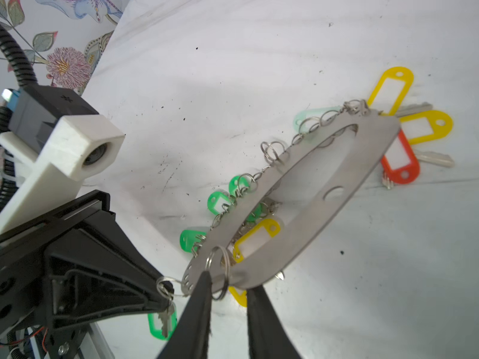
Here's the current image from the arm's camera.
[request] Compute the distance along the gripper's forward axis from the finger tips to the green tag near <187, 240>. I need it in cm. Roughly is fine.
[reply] 11 cm ahead.
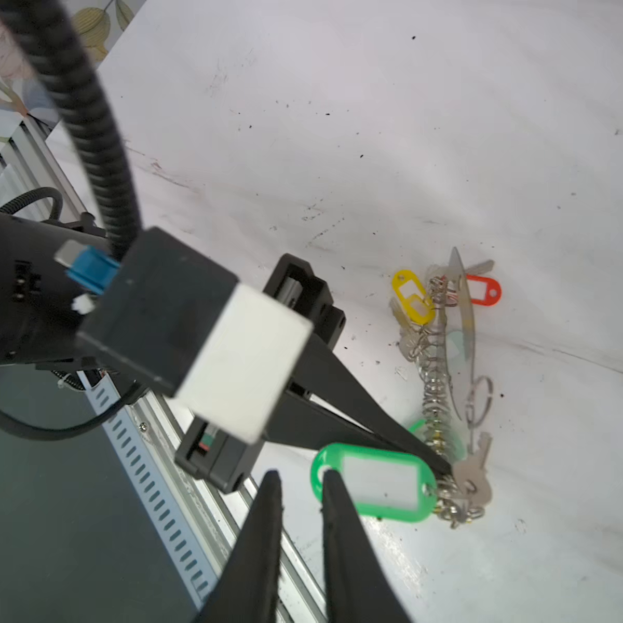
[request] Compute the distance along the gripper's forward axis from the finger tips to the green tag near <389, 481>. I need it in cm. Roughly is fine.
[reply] 3 cm ahead.
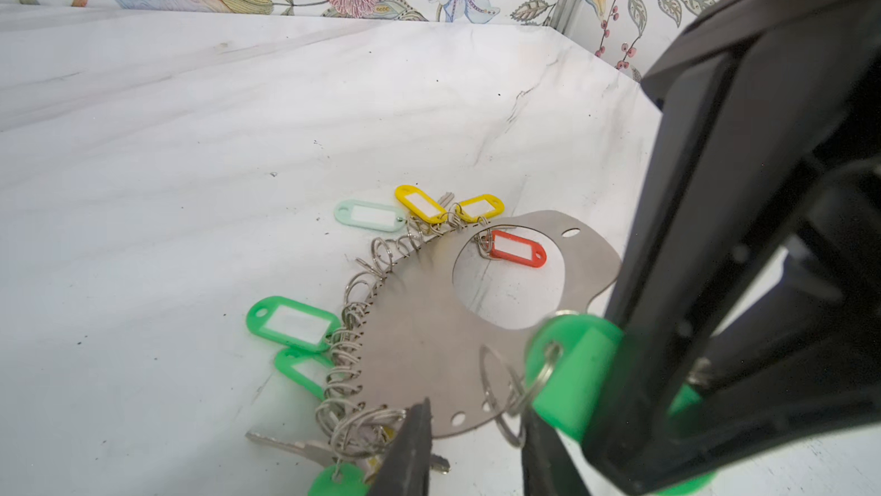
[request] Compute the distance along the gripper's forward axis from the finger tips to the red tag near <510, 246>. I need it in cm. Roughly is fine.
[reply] 18 cm ahead.
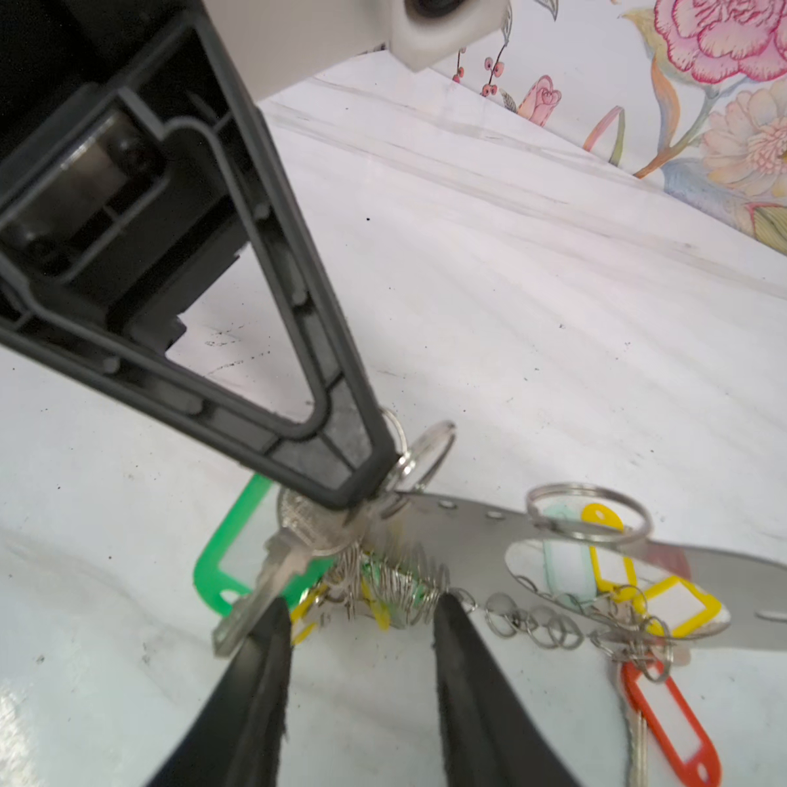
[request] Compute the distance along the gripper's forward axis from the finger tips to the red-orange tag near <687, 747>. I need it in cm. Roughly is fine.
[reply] 4 cm ahead.
